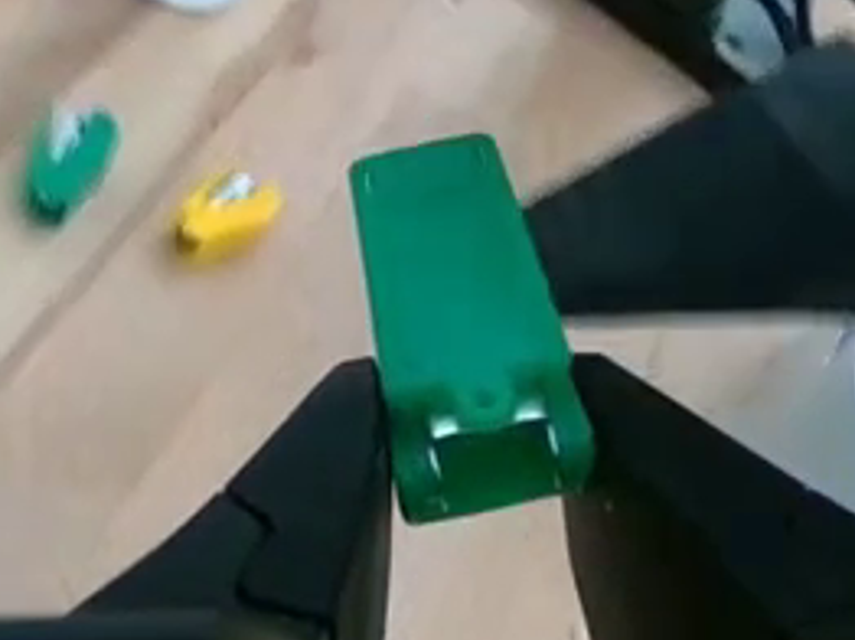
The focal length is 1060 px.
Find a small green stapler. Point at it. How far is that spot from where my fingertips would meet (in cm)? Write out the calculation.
Where the fingertips would meet: at (473, 400), depth: about 10.9 cm
Small green stapler: at (458, 331), depth: about 9.4 cm
Forward = object depth - fingertip depth = 9.4 - 10.9 = -1.5 cm
Right of the fingertips: about -0.3 cm
Down from the fingertips: about -0.9 cm
Total distance = sqrt(forward^2 + right^2 + down^2) = sqrt((-1.5)^2 + (-0.3)^2 + (-0.9)^2) = 1.8 cm
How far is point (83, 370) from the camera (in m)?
0.31
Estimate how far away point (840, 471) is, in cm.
33.9
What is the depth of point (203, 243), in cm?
33.5
